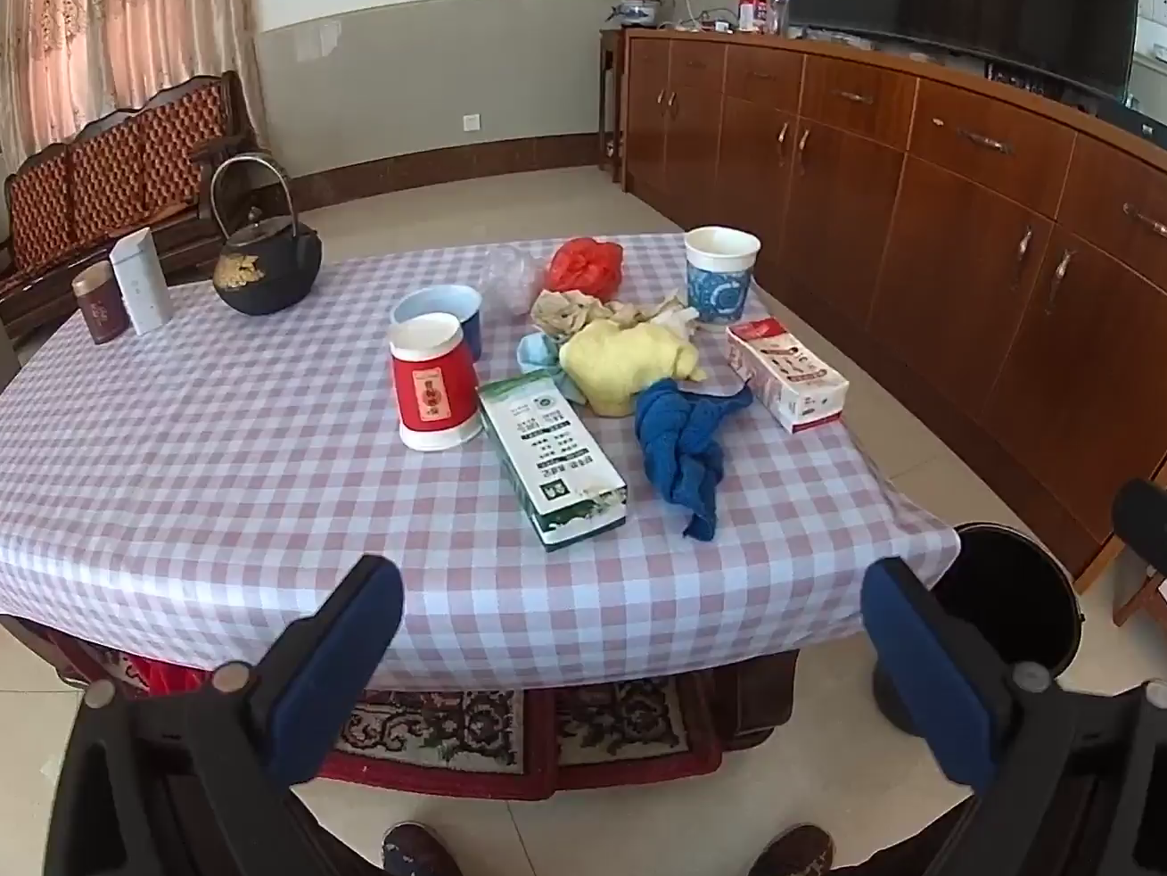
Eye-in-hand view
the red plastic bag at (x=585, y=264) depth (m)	0.518
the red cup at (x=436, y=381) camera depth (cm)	35.6
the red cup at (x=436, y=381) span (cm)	9.7
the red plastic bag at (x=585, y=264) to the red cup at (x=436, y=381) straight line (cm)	22.0
